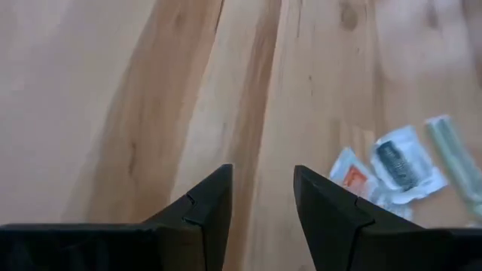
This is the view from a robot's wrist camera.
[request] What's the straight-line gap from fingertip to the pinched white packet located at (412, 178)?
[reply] Close to 13.4 centimetres.
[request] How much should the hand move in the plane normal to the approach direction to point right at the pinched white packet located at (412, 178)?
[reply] Move 11.5 centimetres right and 3.3 centimetres down.
